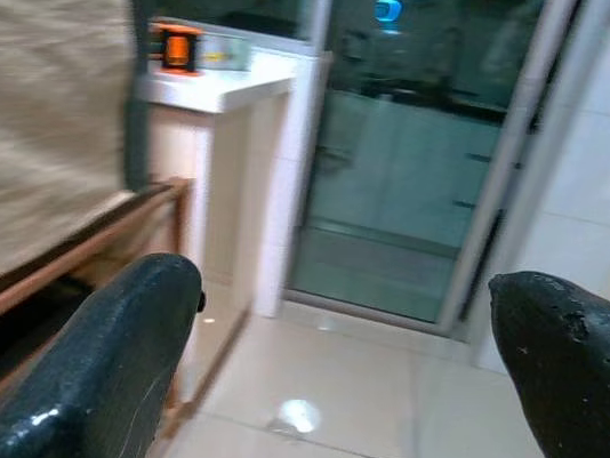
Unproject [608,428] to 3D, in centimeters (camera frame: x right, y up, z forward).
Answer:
(4.3, -2.9, 6.5)

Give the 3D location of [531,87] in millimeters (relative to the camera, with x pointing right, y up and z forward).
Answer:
(564, 351, 1147)

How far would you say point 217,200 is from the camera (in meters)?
0.890

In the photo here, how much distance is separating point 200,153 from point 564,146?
819 mm

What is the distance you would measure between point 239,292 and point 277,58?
59.3 centimetres

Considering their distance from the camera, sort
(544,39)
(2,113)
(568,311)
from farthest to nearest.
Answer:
(544,39) → (2,113) → (568,311)

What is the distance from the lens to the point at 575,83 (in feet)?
3.510

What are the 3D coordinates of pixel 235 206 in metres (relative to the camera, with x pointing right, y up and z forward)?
(-0.149, 0.048, 0.997)

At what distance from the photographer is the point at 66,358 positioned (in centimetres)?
6.1

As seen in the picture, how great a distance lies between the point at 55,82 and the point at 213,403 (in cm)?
82.3

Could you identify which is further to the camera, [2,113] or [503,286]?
[2,113]

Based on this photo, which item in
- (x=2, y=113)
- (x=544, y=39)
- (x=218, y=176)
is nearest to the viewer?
(x=2, y=113)

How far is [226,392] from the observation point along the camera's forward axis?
1092 mm

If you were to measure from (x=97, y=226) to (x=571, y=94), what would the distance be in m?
1.062

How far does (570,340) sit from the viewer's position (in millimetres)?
72

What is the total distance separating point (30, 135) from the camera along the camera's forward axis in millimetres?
430

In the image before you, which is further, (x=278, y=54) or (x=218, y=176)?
(x=278, y=54)

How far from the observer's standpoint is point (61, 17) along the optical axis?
433mm

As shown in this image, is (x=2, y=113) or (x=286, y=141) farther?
(x=286, y=141)

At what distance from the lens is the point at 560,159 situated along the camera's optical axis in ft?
3.498

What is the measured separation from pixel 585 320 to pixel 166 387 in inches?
2.95

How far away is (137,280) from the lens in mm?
78

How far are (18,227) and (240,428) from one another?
73.4 centimetres
